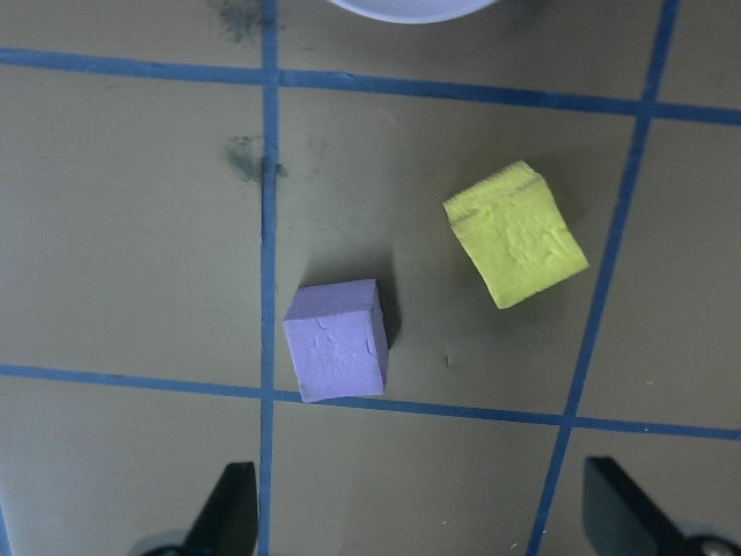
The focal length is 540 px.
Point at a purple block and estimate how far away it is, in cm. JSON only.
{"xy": [332, 323], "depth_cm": 33.6}
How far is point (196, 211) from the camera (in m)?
0.37
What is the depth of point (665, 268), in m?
0.38
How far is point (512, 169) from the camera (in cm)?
34.7
